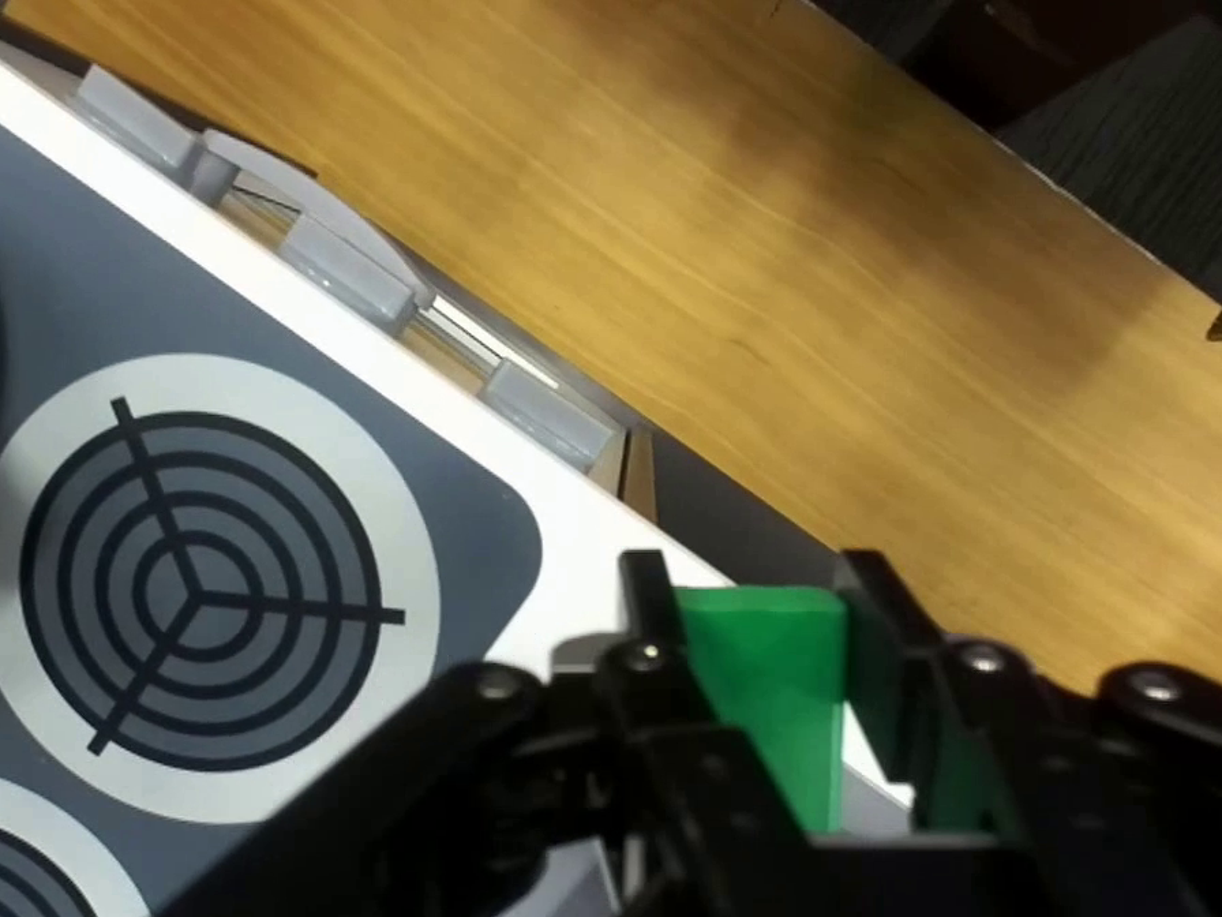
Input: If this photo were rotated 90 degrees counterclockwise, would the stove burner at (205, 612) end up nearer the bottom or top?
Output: bottom
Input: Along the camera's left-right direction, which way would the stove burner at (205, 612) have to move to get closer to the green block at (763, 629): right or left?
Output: right
